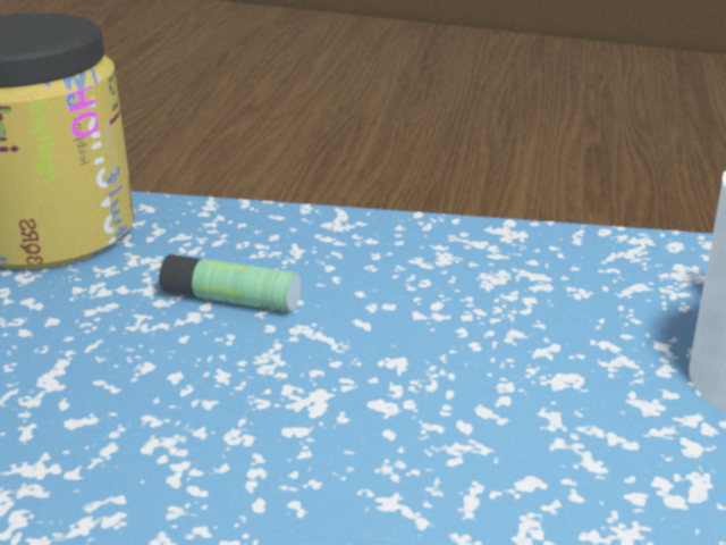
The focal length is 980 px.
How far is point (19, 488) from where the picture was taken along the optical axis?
0.349 metres

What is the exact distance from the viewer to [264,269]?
452 mm

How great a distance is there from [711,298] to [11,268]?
1.090 feet

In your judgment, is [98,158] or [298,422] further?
[98,158]

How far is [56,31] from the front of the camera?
477 millimetres

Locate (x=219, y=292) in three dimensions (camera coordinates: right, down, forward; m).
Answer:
(-0.066, 0.009, 0.453)

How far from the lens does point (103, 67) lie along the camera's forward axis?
48.1 centimetres

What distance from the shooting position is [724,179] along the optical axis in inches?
14.46

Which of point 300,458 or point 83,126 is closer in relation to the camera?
point 300,458

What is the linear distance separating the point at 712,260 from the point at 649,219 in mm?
1922

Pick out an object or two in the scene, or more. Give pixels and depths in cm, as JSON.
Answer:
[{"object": "battery", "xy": [230, 282], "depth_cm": 45.0}]

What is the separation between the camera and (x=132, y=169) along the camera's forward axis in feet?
8.248

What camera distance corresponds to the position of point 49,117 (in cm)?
45.5

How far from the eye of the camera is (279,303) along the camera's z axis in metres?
0.445

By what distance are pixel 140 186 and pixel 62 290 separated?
78.68 inches

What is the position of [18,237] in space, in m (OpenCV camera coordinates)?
(-0.168, -0.017, 0.478)

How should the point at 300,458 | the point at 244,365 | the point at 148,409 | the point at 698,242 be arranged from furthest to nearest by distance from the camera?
the point at 698,242, the point at 244,365, the point at 148,409, the point at 300,458

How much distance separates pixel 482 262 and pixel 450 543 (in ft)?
0.646
